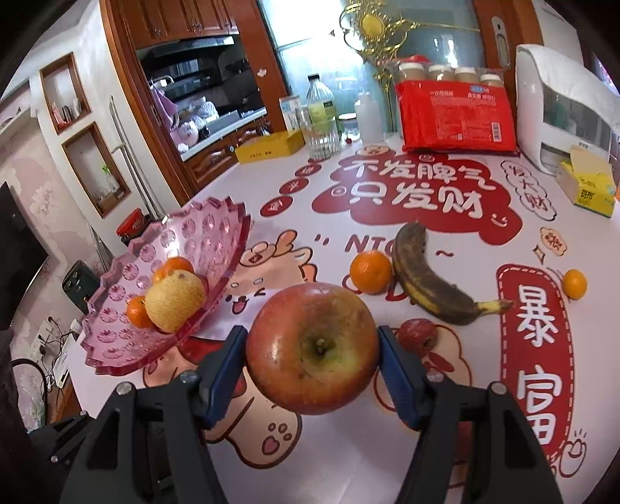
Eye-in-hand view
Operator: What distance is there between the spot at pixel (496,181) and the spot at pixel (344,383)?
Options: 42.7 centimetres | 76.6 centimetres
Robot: 42.7 centimetres
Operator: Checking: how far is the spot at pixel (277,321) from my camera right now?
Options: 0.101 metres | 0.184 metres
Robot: 0.101 metres
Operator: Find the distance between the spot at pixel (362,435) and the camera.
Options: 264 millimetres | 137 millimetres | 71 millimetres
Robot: 137 millimetres
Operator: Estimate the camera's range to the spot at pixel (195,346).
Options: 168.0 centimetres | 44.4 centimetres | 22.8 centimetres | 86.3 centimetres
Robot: 22.8 centimetres
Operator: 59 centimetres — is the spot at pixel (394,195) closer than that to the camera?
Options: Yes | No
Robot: Yes
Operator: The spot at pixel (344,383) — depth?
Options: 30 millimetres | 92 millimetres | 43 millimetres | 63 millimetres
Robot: 92 millimetres
